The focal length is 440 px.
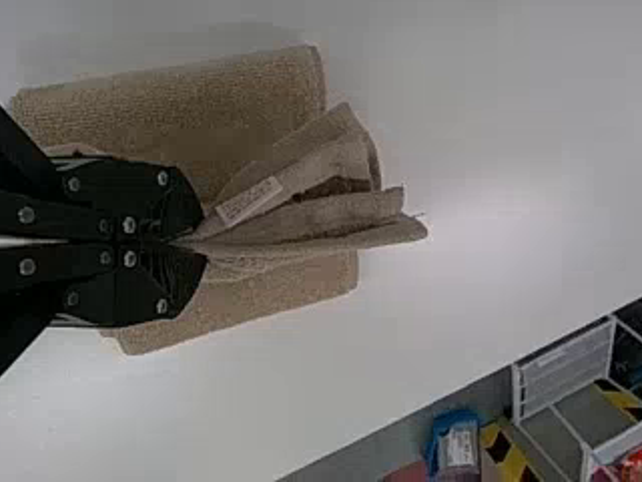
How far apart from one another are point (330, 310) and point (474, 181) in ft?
0.568

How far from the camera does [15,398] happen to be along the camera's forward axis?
1.111 ft

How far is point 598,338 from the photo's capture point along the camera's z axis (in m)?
1.870

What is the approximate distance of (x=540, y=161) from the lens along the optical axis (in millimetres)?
393

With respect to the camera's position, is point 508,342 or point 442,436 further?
point 442,436

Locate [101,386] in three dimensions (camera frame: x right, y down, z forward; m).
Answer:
(-0.173, 0.116, 0.357)

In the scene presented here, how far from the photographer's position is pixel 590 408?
77.61 inches

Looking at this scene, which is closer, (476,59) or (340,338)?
(476,59)

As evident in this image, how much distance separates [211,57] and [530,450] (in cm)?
217.6

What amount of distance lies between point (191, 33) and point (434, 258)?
0.889 feet

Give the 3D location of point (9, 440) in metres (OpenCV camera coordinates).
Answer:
(-0.241, 0.155, 0.353)

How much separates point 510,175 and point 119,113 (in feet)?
1.046

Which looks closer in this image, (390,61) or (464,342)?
(390,61)

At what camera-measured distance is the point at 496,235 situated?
417 mm

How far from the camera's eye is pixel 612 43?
360 millimetres

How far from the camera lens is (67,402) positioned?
1.161 ft

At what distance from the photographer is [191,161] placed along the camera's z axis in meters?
0.268

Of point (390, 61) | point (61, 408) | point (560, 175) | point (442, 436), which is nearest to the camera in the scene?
point (390, 61)

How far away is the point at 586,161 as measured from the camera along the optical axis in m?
0.411

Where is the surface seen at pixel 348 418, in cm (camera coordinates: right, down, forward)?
(3.0, 19.1, 46.8)

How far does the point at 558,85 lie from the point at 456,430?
71.35 inches

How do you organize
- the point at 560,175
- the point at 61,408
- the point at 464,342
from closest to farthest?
the point at 61,408 → the point at 560,175 → the point at 464,342

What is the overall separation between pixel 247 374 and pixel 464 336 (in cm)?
23.5
